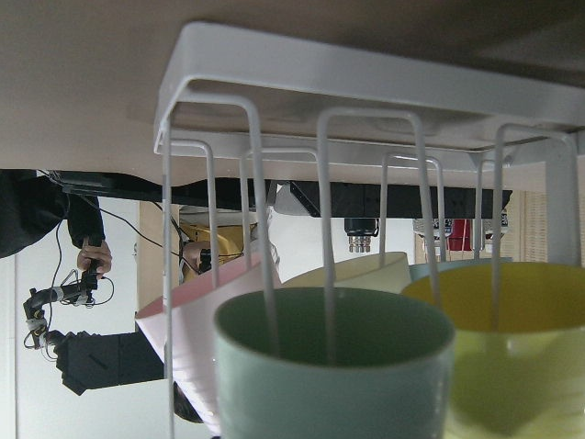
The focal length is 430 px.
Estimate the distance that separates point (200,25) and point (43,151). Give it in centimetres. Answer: approx 25.7 centimetres
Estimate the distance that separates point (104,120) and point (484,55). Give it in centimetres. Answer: approx 17.5 centimetres
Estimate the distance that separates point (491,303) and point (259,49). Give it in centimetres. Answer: approx 14.5 centimetres
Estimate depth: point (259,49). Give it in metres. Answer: Roughly 0.114 metres from the viewpoint.
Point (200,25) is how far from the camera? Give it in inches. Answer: It's roughly 4.3 inches from the lens.
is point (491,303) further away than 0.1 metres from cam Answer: yes
